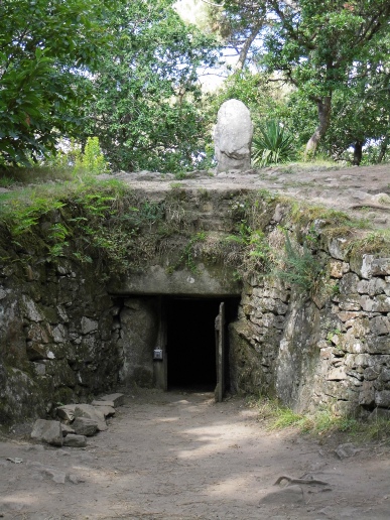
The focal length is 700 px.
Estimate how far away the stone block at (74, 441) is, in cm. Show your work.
Edge pixels: (63, 440), (86, 441)
True size ~ 24.9 cm
Size in the image = sqrt((86 - 63)**2 + (441 - 440)**2) = 23 px
Distance from the camera = focal length * true size / size in the image = 700 * 24.9 / 23 = 757.8 cm
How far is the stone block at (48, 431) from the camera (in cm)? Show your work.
Edge pixels: (30, 433), (62, 433)
True size ~ 33.5 cm
Size in the image = 62 - 30 = 32 px
Distance from the camera = focal length * true size / size in the image = 700 * 33.5 / 32 = 732.8 cm
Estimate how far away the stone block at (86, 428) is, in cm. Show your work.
Edge pixels: (71, 424), (98, 430)
True size ~ 31.3 cm
Size in the image = sqrt((98 - 71)**2 + (430 - 424)**2) = 28 px
Distance from the camera = focal length * true size / size in the image = 700 * 31.3 / 28 = 782.5 cm
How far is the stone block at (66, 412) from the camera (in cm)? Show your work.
Edge pixels: (55, 414), (74, 414)
True size ~ 21.9 cm
Size in the image = 74 - 55 = 19 px
Distance from the camera = focal length * true size / size in the image = 700 * 21.9 / 19 = 806.8 cm
